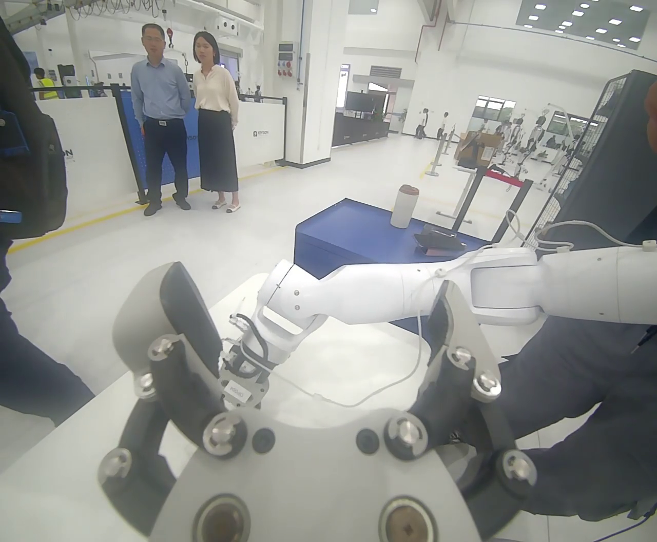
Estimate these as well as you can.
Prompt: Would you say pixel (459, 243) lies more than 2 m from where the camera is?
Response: No

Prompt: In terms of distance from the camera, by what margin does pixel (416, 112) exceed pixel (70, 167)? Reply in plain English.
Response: About 3.90 m further away.

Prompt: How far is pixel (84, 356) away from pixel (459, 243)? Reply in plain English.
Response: 1.86 m

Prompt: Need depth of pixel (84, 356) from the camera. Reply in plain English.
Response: 1.24 m from the camera.

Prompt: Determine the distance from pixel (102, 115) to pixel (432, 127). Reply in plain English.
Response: Best guess: 6.61 m.

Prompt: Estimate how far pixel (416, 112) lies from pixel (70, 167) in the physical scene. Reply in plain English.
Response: 6.91 m

